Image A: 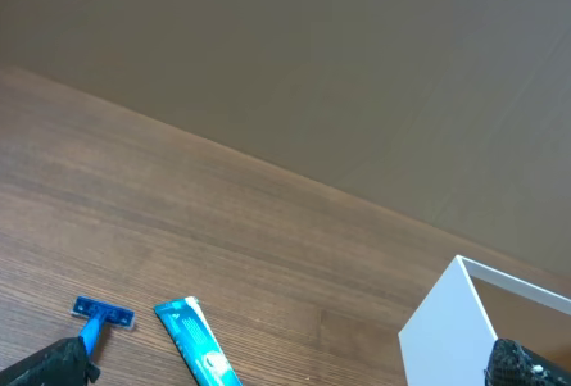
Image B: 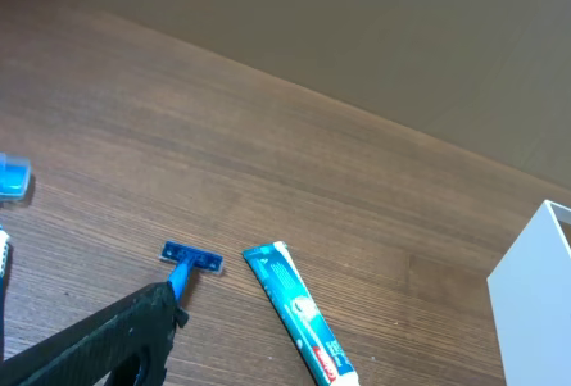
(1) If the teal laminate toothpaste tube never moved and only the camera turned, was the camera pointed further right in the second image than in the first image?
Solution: no
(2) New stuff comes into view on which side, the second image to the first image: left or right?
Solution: right
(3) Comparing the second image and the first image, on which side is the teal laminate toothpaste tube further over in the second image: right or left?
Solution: right
